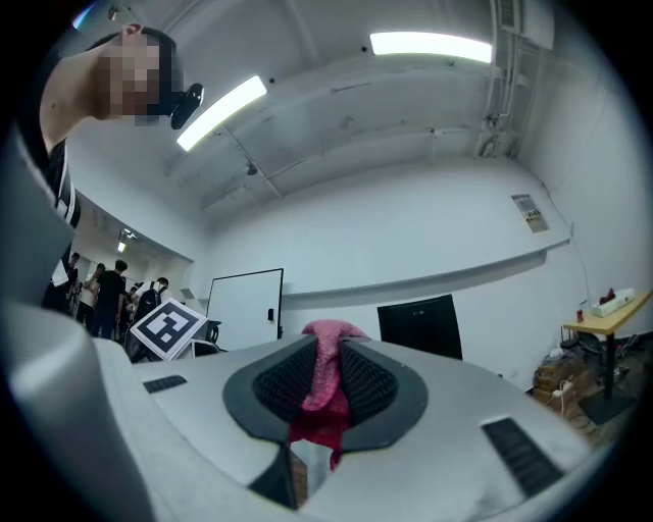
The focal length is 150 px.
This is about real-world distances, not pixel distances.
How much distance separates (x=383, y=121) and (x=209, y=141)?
89.73 inches

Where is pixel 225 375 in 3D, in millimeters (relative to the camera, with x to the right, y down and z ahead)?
(-40, 46, 45)

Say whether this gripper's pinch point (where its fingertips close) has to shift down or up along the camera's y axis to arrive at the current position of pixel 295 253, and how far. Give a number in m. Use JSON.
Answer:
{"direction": "up", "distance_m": 0.120}

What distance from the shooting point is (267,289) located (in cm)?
147.0

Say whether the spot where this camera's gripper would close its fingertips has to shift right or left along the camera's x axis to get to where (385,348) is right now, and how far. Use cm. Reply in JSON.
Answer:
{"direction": "right", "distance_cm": 4.0}

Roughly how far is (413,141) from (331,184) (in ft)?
3.984

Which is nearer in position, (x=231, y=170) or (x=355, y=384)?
(x=355, y=384)

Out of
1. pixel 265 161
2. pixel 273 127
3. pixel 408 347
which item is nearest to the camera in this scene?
pixel 408 347

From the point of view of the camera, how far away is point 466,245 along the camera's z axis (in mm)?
1139

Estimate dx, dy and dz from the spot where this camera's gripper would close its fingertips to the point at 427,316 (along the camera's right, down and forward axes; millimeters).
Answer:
(505, 235, 562)

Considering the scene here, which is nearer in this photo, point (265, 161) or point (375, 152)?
point (375, 152)

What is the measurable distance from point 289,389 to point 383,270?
1.357 m

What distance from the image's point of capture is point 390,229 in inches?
57.15

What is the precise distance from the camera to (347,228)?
5.308ft

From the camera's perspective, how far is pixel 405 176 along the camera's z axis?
165.2cm

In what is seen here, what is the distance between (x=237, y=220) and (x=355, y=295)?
2361mm

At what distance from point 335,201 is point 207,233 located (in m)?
2.552

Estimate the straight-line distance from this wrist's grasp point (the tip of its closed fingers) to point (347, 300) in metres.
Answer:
1.418

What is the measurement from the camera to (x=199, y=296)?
2087 millimetres

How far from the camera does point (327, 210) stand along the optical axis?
181.9 cm

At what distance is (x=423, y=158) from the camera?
1663 mm

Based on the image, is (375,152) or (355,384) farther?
(375,152)

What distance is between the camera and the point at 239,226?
235.2 cm

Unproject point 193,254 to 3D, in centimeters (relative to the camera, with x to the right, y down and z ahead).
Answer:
(-238.1, -8.6, 221.9)

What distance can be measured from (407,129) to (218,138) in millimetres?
2404

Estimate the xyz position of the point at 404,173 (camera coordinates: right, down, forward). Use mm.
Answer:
(966, -1077, 1676)

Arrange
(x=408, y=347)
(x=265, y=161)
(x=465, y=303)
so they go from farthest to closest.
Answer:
(x=265, y=161) → (x=465, y=303) → (x=408, y=347)
